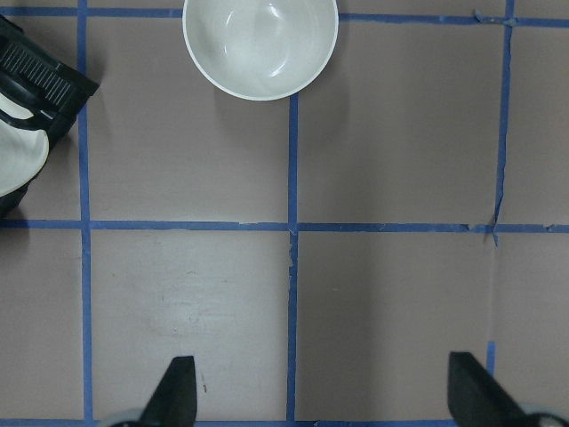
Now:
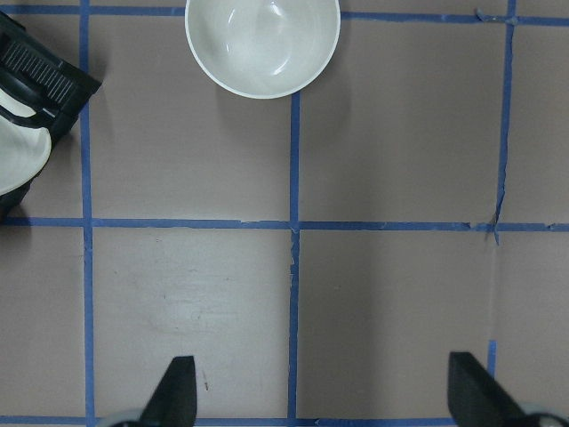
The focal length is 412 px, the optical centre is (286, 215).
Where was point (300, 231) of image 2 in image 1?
[299, 233]
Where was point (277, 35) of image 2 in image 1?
[275, 36]
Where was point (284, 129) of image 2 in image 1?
[282, 131]
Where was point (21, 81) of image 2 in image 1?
[19, 83]
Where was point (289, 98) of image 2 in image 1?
[287, 99]
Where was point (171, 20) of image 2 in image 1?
[168, 21]
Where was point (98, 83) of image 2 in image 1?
[95, 84]
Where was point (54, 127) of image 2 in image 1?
[52, 129]
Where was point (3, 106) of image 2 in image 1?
[0, 108]
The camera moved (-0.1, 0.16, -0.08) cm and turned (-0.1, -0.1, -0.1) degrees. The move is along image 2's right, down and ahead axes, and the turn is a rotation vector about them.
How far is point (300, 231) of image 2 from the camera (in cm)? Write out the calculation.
Match in image 1: (299, 233)
Lens distortion: small
Without the rotation = (299, 233) rotated by (0.1, 0.1, 0.1) degrees = (300, 232)
Parallax in y = 232 − 231 = 1 px, too small to triangulate
Estimated depth ≈ 48.3 cm
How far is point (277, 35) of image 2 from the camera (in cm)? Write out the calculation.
Match in image 1: (275, 36)
Lens distortion: small
Without the rotation = (275, 36) rotated by (0.1, 0.1, 0.1) degrees = (276, 35)
Parallax in x = 276 − 277 = -1 px, too small to triangulate
Estimated depth ≈ 45.5 cm
